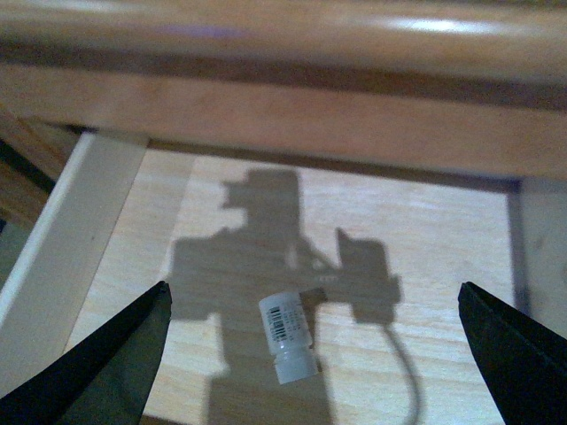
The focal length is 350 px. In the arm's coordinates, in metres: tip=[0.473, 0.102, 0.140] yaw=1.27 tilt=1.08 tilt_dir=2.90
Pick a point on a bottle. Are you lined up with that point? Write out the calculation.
Bottle: pixel (287, 336)
Going straight down, the gripper lands at: (317, 371)
Offset right in the picture ≈ -0.019 m
Offset up in the picture ≈ 0.020 m
Picture right, in the arm's axes = (cos(yaw), sin(yaw)) = (cos(1.27), sin(1.27)) = (0.296, 0.955)
Picture up, in the arm's axes = (-sin(yaw), cos(yaw)) = (-0.955, 0.296)
Move = offset right × picture right + offset up × picture up = -0.019 × (0.296, 0.955) + 0.020 × (-0.955, 0.296) = (-0.025, -0.012) m
Goal = tip + move = (0.473, 0.102) + (-0.025, -0.012) = (0.448, 0.090) m
Distance to move = √((-0.025)² + (-0.012)²) = 0.028 m
Lined up (within 0.02 m)? 0.028 ≥ 0.02, so no
